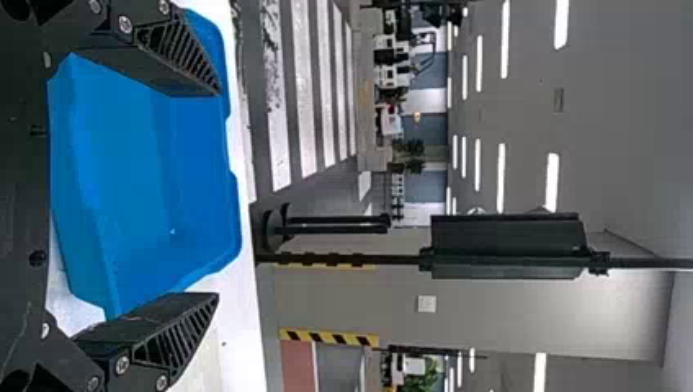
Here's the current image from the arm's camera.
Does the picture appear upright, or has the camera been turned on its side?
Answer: The camera has been turned on its side, so the room appears rotated.
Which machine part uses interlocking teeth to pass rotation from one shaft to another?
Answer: A gear
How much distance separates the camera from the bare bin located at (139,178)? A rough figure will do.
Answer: 0.4 m
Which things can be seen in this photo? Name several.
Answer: Blue bin, black gripper fingers, white table, black pole, striped floor markings, ceiling lights, plants
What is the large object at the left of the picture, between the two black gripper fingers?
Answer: It is an empty blue plastic bin.
